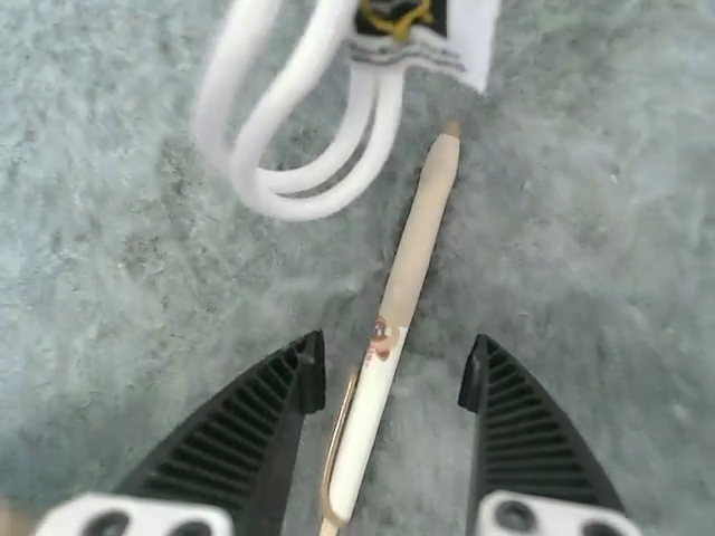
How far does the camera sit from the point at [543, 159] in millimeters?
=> 166 millimetres
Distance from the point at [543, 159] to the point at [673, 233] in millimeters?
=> 46 millimetres
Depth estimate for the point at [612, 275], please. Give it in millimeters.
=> 161 millimetres
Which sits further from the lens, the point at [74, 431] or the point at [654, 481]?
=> the point at [74, 431]
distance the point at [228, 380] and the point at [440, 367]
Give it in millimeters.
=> 74 millimetres
